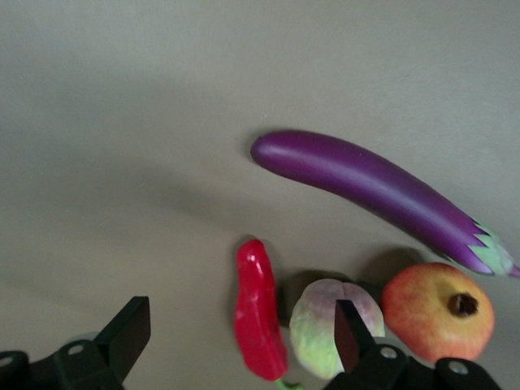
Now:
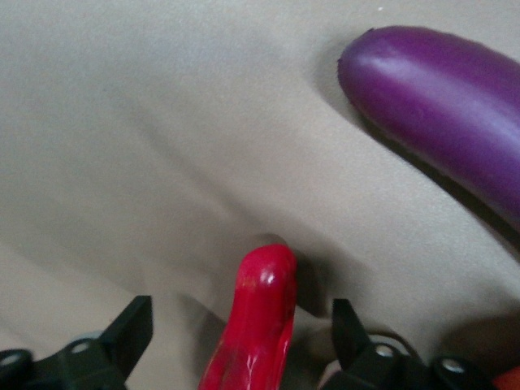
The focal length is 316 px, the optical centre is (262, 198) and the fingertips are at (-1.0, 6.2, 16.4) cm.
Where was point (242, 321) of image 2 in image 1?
[245, 284]
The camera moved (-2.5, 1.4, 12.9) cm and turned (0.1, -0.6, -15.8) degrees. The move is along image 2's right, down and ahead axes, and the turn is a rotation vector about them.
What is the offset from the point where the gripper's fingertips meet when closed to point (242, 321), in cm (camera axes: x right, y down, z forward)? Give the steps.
Match in image 1: (245, 284)
Lens distortion: small
With the camera's turn undone = (245, 284) rotated by (-0.1, 0.6, 15.8) degrees = (225, 277)
Shift in y = 277 - 321 = -44 px
Pixels from centre = 277 - 198 = 79 px
Depth = (focal length * move down - pixels from centre * move ahead) / shift = (316 * 1.4 - 79 * 12.9) / (-44) = (442.4 - 1019.1) / (-44) = -576.7 / (-44) = 13.1 cm
Right of the camera = (x - centre x) * depth / focal length = (242 - 262) * 13.1 / 316 = -0.8 cm
Down from the camera = (y - centre y) * depth / focal length = (321 - 198) * 13.1 / 316 = 5.1 cm
From the fingertips = (right, down, depth) - fingertips = (-0.8, 5.1, 13.1) - (-1.0, 6.2, 16.4) = (0.2, -1.1, -3.3) cm
Between the fingers? maybe
